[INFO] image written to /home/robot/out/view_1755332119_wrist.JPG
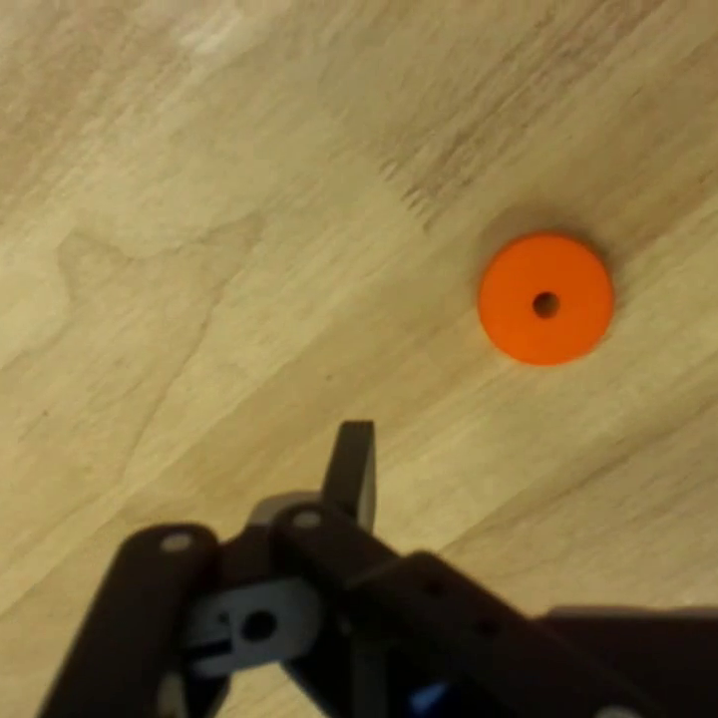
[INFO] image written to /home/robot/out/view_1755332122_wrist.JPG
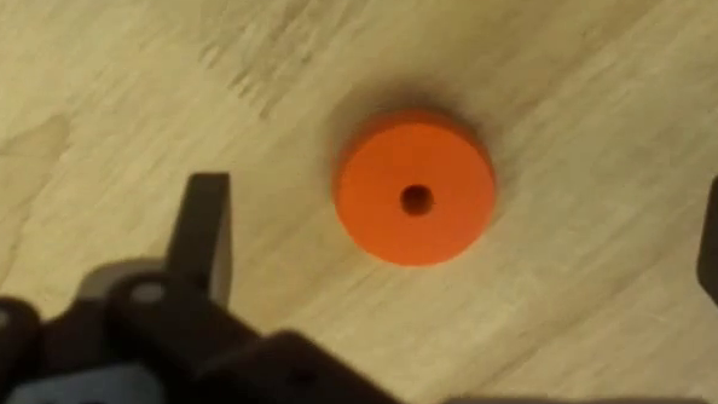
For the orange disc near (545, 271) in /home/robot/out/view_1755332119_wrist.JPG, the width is 36 millimetres.
